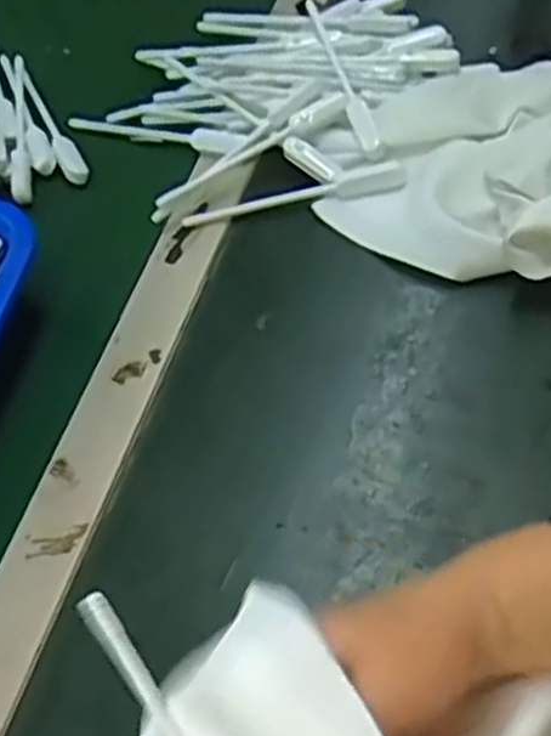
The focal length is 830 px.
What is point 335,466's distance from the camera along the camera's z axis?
1.449 ft

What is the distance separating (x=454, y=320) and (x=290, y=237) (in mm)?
126

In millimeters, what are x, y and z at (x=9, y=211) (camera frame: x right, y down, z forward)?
(-151, -85, 541)

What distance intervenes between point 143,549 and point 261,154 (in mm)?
283

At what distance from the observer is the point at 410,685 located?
281 mm

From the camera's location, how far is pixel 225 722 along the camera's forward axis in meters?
0.250

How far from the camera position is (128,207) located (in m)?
0.618

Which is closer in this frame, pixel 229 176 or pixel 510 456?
pixel 510 456

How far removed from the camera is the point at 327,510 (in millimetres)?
425

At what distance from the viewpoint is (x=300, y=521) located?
42.4cm

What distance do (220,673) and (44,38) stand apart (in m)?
0.606

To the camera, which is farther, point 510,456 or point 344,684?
point 510,456

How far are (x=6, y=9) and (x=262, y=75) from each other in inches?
10.55

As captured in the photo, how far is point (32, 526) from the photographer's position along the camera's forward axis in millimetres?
445

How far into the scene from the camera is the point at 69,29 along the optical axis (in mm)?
750

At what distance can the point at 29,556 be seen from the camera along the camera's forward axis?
0.436 m

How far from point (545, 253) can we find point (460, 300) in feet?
0.178

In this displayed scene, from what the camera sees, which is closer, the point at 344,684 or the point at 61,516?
the point at 344,684

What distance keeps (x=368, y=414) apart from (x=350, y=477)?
4.0 cm

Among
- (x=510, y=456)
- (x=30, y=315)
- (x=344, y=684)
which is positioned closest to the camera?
(x=344, y=684)

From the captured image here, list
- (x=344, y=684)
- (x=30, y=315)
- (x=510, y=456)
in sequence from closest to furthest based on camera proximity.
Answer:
1. (x=344, y=684)
2. (x=510, y=456)
3. (x=30, y=315)

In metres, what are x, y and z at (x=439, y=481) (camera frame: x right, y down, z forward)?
(0.087, 0.060, 0.426)

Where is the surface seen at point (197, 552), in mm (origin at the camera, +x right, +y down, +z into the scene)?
(-39, 94, 417)
